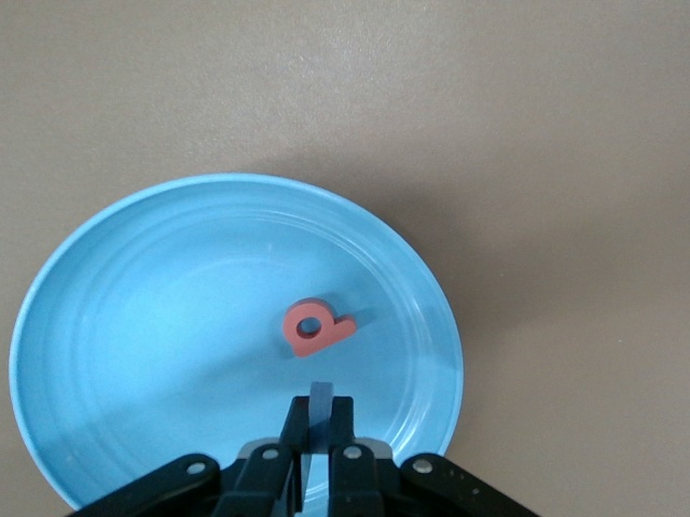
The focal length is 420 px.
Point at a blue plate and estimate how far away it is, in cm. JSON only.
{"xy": [152, 358], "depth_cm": 20.1}
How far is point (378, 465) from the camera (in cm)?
11.8
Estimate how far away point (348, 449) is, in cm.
11.8
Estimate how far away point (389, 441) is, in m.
0.214
